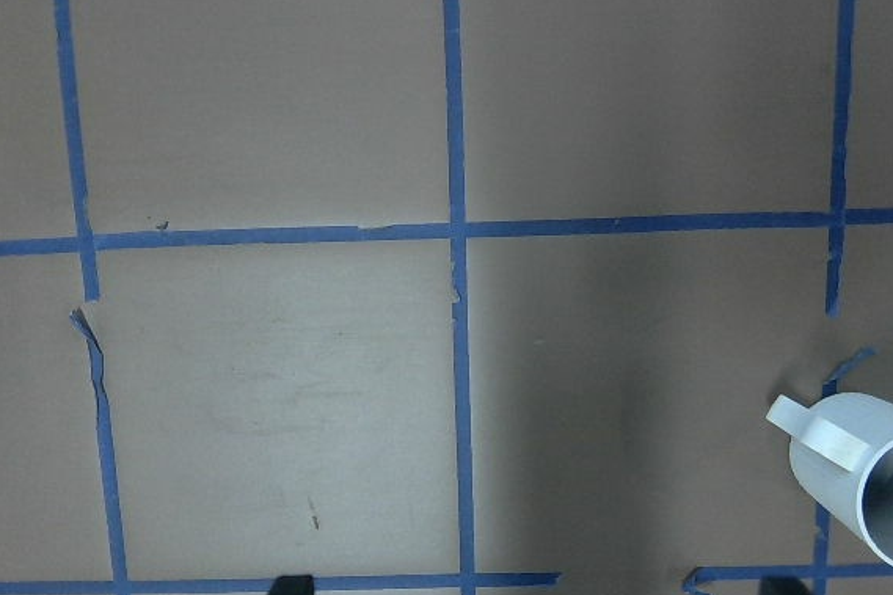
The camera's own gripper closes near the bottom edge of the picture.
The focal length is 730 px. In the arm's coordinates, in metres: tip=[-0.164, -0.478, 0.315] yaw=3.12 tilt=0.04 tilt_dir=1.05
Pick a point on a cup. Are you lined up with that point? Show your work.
Cup: at (890, 471)
Where the gripper would land: (503, 352)
Error right in the image ≈ 0.254 m
Error up in the image ≈ -0.081 m
Image right, in the arm's axes = (cos(yaw), sin(yaw)) = (cos(3.12), sin(3.12)) = (-1.000, 0.022)
Image up, in the arm's axes = (-sin(yaw), cos(yaw)) = (-0.022, -1.000)
Move = error right × image right + error up × image up = 0.254 × (-1.000, 0.022) + (-0.081) × (-0.022, -1.000) = (-0.252, 0.087) m
New position = tip + move = (-0.164, -0.478) + (-0.252, 0.087) = (-0.416, -0.391) m
Distance to move = √((-0.252)² + 0.087²) = 0.267 m
Lined up (within 0.02 m)? 0.267 ≥ 0.02, so no
